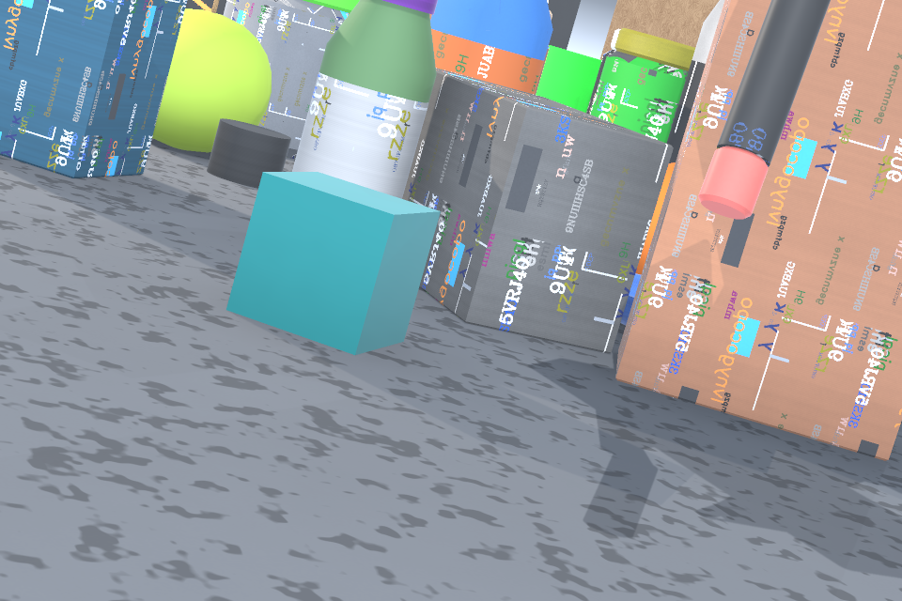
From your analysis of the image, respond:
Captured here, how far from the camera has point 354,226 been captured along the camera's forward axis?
20.68 inches

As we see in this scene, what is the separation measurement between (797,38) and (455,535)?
127 millimetres

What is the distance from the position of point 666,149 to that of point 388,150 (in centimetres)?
10.9

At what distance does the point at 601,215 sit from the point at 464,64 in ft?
0.72

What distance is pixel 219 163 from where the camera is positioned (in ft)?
2.74

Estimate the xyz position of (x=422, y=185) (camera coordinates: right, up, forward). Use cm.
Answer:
(-1.1, 4.6, 70.3)

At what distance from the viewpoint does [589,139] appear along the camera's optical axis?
633 millimetres

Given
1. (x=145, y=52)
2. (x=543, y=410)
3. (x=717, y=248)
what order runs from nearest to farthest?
(x=543, y=410) → (x=717, y=248) → (x=145, y=52)

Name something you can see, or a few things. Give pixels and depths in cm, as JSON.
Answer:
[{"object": "box", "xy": [533, 210], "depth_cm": 63.3}, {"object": "cube", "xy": [332, 260], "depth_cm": 52.8}]

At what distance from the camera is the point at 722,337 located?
23.70 inches

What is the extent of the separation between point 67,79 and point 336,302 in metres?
0.23

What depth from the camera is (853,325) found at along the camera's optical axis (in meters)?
0.60

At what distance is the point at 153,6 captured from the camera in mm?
728

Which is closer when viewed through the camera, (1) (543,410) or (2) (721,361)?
(1) (543,410)

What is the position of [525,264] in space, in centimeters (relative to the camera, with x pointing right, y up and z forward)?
(2.7, 1.3, 63.7)

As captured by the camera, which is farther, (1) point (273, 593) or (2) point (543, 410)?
(2) point (543, 410)

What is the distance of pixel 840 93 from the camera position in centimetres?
58.7

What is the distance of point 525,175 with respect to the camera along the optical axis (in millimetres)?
628
